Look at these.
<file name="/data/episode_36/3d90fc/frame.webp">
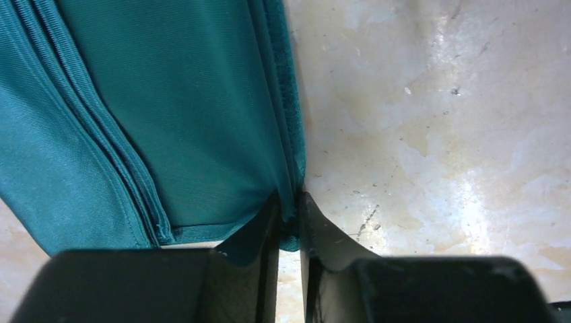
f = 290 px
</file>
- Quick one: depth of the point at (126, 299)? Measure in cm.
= 3.0
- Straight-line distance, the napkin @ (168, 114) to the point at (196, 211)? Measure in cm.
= 5.7
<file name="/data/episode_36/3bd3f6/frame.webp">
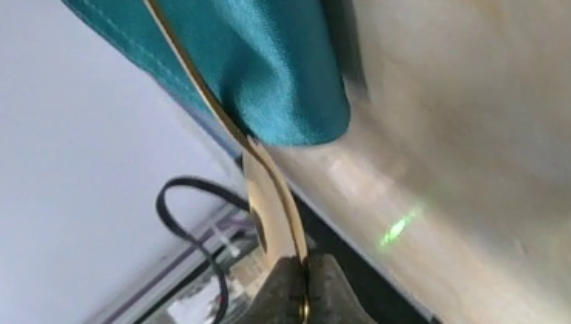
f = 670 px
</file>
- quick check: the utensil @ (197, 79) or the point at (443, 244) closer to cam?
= utensil @ (197, 79)
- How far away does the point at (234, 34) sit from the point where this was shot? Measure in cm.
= 10.6
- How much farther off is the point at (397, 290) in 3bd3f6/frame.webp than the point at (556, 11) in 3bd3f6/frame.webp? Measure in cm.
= 22.9
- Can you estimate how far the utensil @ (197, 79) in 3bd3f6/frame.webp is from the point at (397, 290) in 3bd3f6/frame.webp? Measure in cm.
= 19.6
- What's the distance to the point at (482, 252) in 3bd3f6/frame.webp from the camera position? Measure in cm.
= 13.1
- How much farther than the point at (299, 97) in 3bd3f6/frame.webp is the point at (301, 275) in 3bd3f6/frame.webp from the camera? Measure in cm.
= 2.7
